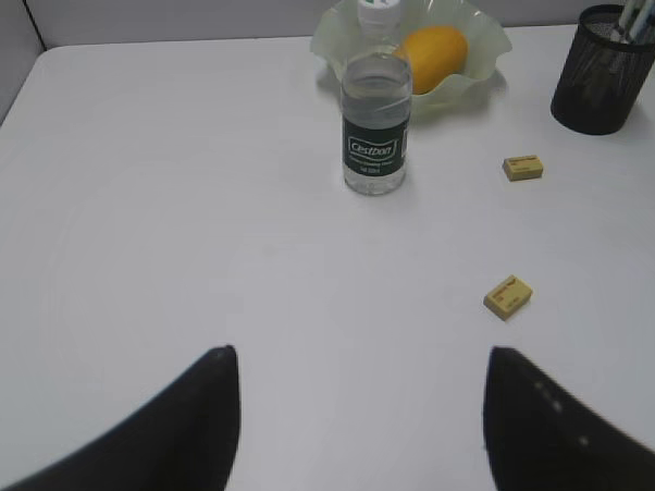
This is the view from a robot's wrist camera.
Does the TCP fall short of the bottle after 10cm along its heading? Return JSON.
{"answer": true}
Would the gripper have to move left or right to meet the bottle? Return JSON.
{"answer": "right"}
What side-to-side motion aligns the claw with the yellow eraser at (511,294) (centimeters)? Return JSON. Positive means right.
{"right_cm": 11.5}
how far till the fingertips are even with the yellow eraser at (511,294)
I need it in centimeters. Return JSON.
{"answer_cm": 25.6}
